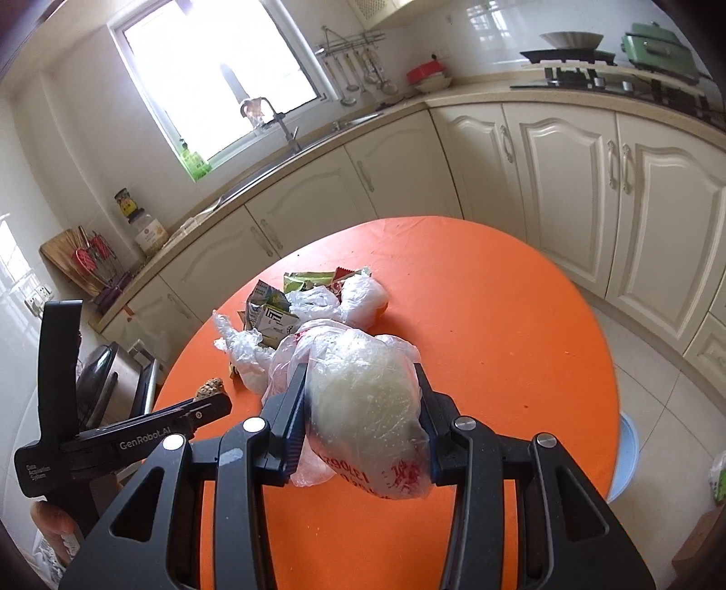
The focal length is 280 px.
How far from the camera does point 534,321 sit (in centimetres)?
17.9

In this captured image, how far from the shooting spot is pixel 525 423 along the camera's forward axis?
13.4cm

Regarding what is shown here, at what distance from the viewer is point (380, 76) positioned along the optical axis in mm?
1190

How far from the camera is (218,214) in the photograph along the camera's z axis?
0.84 m

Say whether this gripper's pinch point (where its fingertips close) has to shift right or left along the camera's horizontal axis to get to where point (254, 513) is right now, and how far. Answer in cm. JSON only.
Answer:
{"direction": "left", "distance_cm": 2.4}

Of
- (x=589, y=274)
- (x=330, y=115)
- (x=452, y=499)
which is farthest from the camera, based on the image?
(x=330, y=115)

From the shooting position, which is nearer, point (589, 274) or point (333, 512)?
point (333, 512)

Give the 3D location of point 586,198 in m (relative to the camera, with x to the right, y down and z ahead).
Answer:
(0.643, -0.282, 0.552)

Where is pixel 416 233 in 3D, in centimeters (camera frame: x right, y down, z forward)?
(7.3, -8.0, 33.4)

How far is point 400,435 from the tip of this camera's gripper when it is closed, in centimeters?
5.0

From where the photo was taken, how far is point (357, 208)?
1.01m

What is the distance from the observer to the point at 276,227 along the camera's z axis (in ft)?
3.07

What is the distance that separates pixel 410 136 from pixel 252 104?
69.5 cm

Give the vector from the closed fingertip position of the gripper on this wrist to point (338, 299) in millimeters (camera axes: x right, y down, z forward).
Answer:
(-18, -36, 115)

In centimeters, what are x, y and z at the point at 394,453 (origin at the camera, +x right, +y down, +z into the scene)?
(1.2, 5.0, 8.0)

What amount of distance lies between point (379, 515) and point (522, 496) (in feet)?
0.36

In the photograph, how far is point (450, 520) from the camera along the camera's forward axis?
0.11m

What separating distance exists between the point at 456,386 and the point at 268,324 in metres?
0.15

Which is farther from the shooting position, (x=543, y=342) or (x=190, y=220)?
(x=190, y=220)

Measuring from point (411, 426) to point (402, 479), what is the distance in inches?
0.78

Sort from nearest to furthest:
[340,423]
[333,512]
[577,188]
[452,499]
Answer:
[340,423], [452,499], [333,512], [577,188]

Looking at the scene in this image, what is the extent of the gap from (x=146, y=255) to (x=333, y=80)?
129.9 centimetres

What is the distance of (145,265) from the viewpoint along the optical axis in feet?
3.13

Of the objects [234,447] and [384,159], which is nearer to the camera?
[234,447]

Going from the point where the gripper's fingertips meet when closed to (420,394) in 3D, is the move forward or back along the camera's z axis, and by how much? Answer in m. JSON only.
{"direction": "back", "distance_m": 0.034}

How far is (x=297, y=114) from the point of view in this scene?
1.18 m

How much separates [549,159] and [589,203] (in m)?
0.17
